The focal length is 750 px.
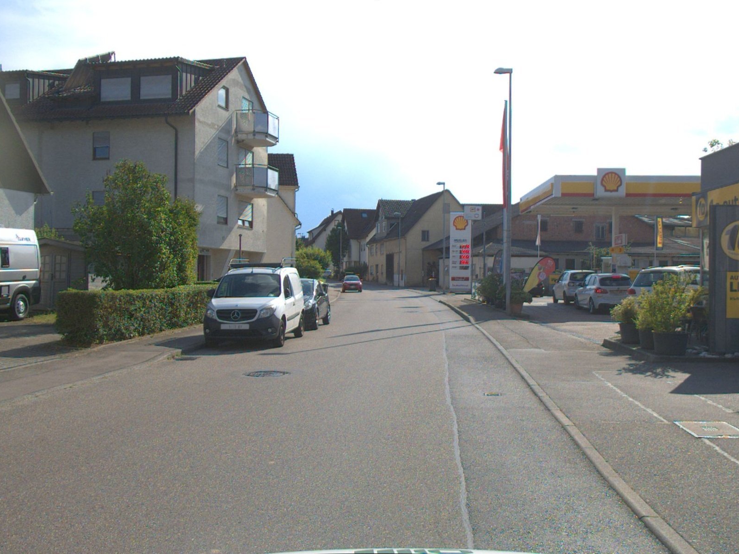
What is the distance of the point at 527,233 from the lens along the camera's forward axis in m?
76.7

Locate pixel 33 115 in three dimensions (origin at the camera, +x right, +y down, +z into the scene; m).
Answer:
(-16.87, -7.72, 37.43)

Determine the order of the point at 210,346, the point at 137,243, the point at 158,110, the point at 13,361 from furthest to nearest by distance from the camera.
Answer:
1. the point at 158,110
2. the point at 137,243
3. the point at 210,346
4. the point at 13,361

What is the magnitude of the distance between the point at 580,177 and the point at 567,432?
85.4 feet

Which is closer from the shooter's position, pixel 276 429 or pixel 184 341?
pixel 276 429

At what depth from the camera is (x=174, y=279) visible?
21.5 m

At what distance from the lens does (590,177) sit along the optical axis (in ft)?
105

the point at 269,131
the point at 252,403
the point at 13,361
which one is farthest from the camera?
the point at 269,131

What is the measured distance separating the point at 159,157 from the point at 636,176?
2196 centimetres

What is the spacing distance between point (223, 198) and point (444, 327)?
19.0 meters

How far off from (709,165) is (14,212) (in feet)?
70.0

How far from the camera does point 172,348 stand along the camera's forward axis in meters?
15.4

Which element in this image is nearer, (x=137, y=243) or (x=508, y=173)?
(x=137, y=243)

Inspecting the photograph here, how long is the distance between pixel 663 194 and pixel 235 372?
981 inches

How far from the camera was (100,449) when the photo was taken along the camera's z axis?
662cm

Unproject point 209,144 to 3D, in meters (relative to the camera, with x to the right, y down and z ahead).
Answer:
(-7.88, -6.21, 36.73)

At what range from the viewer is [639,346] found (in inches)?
574

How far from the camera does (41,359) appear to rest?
13.4 m

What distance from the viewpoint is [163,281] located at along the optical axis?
69.2 ft

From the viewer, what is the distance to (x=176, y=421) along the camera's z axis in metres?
7.98

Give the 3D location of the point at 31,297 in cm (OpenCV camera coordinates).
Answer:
(-974, 56, 2154)

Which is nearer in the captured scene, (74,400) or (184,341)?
(74,400)

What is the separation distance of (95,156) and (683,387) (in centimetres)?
3286
